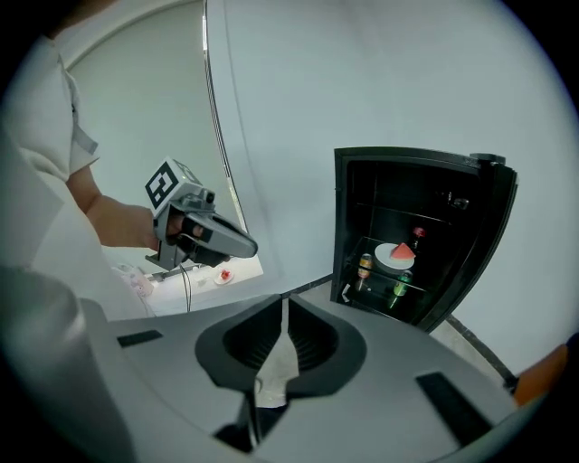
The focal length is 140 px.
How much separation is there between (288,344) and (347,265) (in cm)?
71.0

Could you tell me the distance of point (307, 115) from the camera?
0.58 meters

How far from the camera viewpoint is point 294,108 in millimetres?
545

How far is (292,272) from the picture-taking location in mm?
968

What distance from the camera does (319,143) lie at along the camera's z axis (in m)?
0.66

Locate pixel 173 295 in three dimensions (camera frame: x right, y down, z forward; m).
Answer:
(-0.853, 0.479, 0.765)

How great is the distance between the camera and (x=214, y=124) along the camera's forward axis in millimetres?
576

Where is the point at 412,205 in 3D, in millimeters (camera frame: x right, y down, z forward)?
(477, -95, 424)

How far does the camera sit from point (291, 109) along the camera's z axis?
1.791 feet

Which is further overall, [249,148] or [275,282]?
[275,282]

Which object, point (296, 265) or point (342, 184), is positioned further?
point (296, 265)

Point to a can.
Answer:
(365, 267)

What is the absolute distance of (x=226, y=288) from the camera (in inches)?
32.71

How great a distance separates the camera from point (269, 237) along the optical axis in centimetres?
78.9

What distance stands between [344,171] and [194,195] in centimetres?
33.5

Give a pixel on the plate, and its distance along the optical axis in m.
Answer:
(384, 253), 0.462 m

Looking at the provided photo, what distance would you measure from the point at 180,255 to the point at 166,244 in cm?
2.6

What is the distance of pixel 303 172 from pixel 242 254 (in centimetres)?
64.3

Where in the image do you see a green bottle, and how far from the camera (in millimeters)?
(398,288), 488 millimeters

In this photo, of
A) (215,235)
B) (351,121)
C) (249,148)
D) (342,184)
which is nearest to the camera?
(215,235)
